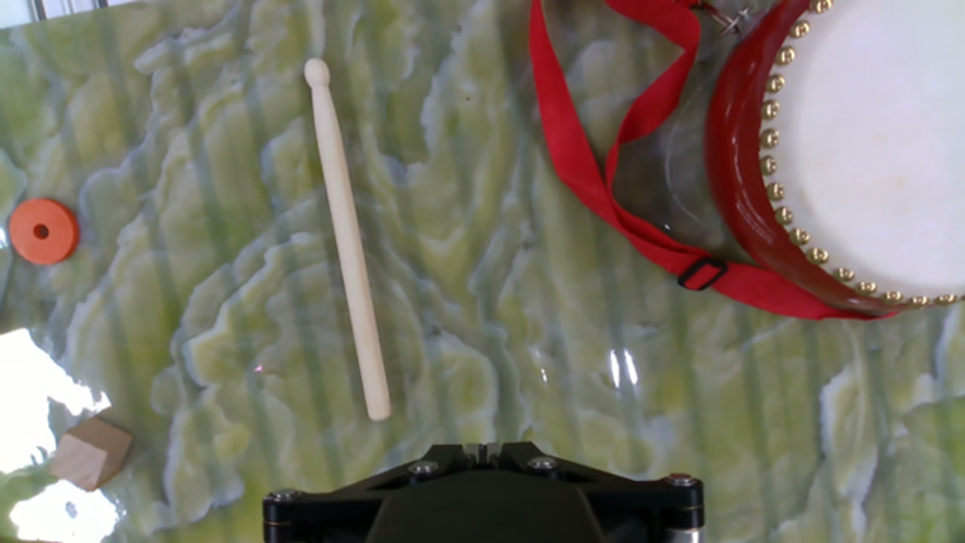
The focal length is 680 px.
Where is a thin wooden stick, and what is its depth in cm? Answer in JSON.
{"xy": [346, 240], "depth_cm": 42.4}
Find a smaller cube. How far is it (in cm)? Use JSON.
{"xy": [94, 450], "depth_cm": 42.5}
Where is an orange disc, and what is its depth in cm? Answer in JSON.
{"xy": [42, 231], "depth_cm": 43.6}
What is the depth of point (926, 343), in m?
0.441
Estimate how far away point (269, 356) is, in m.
0.448
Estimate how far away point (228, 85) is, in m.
0.426
